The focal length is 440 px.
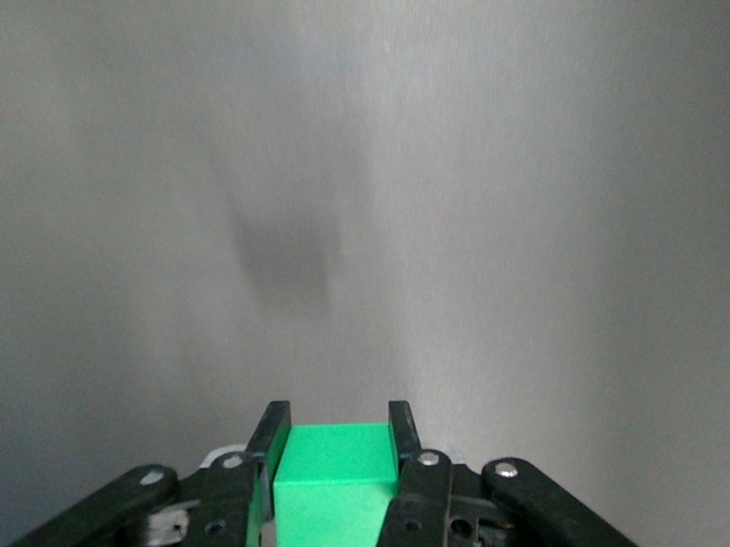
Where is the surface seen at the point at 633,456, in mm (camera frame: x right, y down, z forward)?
(161, 108, 266)

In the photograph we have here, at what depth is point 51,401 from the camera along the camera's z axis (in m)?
0.249

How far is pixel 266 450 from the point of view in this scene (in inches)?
4.97

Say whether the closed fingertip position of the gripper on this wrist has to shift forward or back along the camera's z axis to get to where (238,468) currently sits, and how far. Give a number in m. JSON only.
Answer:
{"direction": "back", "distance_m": 0.050}

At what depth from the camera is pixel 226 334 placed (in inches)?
9.54

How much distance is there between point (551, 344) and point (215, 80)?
224 mm

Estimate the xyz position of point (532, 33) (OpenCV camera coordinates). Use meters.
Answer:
(0.078, -0.117, 0.210)

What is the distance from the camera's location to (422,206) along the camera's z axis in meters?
0.228

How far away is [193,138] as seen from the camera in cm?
21.8

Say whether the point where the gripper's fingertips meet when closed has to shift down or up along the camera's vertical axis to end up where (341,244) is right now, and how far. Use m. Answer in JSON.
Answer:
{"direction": "up", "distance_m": 0.080}

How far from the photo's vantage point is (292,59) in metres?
0.211

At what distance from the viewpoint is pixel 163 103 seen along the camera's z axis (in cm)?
21.4

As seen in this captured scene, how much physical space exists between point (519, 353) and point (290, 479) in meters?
0.164

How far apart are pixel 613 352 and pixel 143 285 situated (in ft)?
0.862

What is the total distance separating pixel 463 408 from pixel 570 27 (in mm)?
205

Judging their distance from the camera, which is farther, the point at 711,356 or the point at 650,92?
the point at 711,356

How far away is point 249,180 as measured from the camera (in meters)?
0.223

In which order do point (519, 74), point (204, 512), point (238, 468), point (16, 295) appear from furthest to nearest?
point (16, 295) > point (519, 74) > point (238, 468) > point (204, 512)

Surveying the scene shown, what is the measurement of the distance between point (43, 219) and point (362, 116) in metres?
0.171

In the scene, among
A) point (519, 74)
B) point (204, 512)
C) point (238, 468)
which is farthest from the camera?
point (519, 74)

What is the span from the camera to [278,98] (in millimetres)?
214

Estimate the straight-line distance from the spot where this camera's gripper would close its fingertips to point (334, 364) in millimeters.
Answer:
85

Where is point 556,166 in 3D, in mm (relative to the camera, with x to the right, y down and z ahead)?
(96, -57, 225)

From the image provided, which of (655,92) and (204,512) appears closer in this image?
(204,512)

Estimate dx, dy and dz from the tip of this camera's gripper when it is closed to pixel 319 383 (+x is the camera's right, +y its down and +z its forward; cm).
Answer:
(-1.7, -0.3, 8.6)

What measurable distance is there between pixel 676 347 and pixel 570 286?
0.075 m

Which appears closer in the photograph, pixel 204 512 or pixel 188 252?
pixel 204 512
